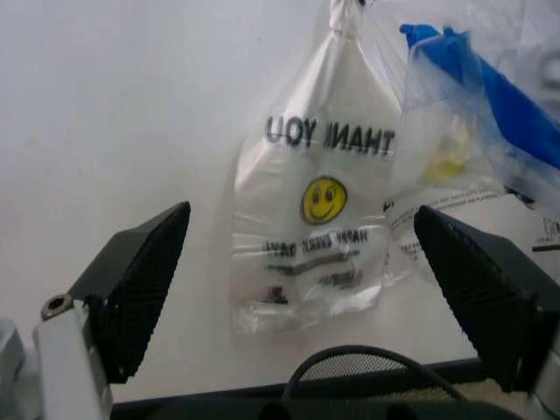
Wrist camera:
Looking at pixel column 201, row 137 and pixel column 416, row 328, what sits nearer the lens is pixel column 201, row 137.
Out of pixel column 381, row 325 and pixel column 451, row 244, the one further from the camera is pixel column 381, row 325.
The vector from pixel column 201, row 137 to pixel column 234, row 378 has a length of 0.364 meters.
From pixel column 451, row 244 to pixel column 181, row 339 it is 0.523 meters.
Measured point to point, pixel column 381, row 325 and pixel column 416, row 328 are 0.091 meters apart.
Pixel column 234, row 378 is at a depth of 0.574 meters.
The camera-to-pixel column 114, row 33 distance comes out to 0.395 meters.
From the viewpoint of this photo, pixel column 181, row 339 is 0.529 meters away.
